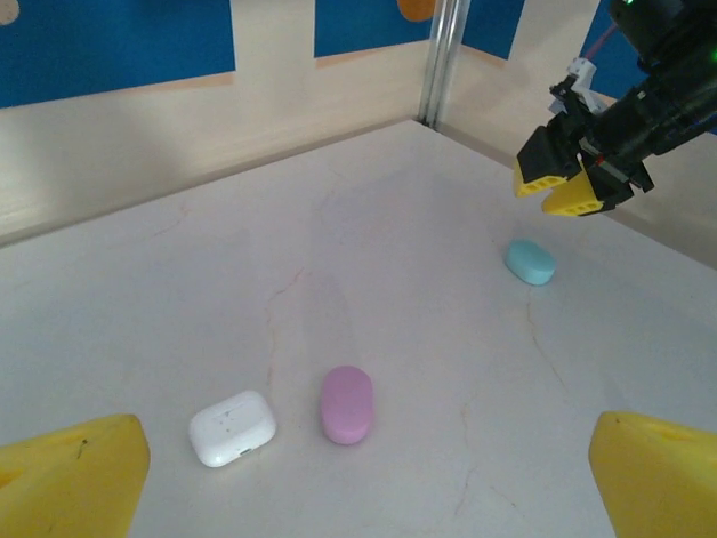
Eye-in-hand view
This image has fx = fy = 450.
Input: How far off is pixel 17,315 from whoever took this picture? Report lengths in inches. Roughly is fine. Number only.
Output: 16
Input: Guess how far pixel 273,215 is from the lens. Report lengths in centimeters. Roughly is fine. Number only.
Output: 56
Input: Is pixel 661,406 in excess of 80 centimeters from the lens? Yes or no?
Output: no
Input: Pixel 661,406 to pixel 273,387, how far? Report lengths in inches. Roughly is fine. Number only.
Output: 13
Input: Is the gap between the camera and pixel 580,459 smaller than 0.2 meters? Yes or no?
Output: no
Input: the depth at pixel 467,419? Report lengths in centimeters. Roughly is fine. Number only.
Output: 37
